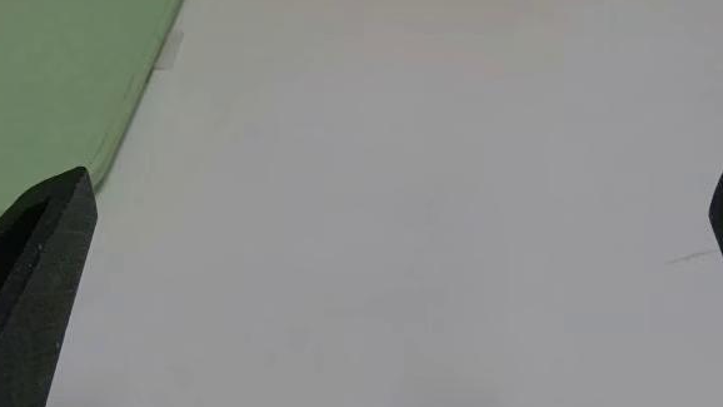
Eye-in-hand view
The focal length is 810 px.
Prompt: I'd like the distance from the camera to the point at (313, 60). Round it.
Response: 35 centimetres

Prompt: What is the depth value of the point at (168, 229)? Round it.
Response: 26 centimetres

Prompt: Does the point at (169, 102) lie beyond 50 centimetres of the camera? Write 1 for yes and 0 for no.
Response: 0

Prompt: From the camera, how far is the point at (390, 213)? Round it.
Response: 28 centimetres

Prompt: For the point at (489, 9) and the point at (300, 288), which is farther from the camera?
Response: the point at (489, 9)

